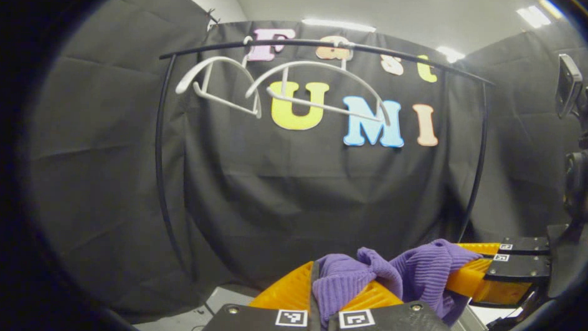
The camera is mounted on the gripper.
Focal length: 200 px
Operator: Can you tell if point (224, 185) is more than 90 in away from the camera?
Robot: nope
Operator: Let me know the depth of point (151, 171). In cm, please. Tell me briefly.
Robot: Point (151, 171) is at a depth of 83.0 cm.
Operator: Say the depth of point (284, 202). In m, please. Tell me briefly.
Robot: The z-distance from the camera to point (284, 202) is 0.938 m.
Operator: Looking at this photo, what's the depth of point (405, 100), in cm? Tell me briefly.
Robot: Relative to the camera, point (405, 100) sits at a depth of 91.7 cm.
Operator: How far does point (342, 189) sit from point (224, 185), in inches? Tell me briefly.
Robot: From point (224, 185) to point (342, 189) it is 23.0 in.
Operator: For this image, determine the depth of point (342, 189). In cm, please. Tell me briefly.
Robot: The camera is separated from point (342, 189) by 90.7 cm.
